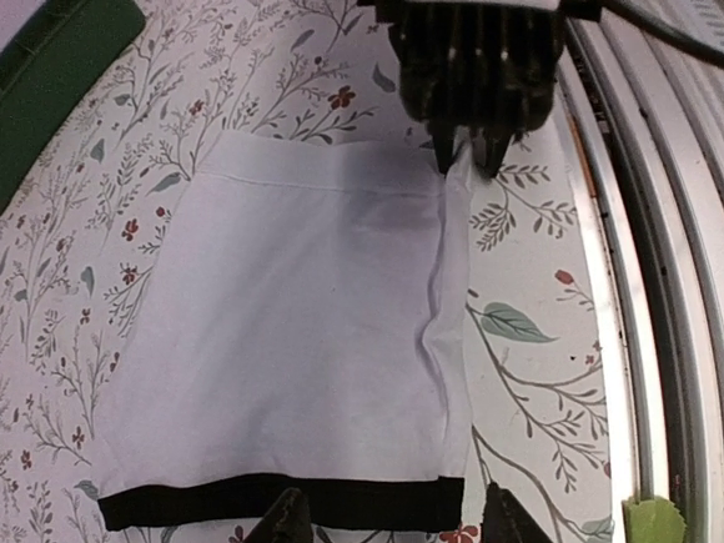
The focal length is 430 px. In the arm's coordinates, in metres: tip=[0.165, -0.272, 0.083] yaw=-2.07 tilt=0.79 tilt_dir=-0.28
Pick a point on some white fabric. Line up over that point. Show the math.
White fabric: at (292, 350)
Where the gripper would land: (433, 479)
Gap right in the image: about -0.066 m
Gap up in the image: about 0.055 m
Image right, in the arm's axes = (cos(yaw), sin(yaw)) = (cos(-2.07), sin(-2.07)) = (-0.479, -0.878)
Image up, in the arm's axes = (-sin(yaw), cos(yaw)) = (0.878, -0.479)
Move = gap right * image right + gap up * image up = -0.066 * (-0.479, -0.878) + 0.055 * (0.878, -0.479) = (0.080, 0.032) m
Goal = tip + move = (0.165, -0.272) + (0.080, 0.032) = (0.245, -0.240) m
Distance to move = sqrt(0.080^2 + 0.032^2) = 0.086 m
Lined up before moving (within 0.02 m)? 0.086 >= 0.02, so no
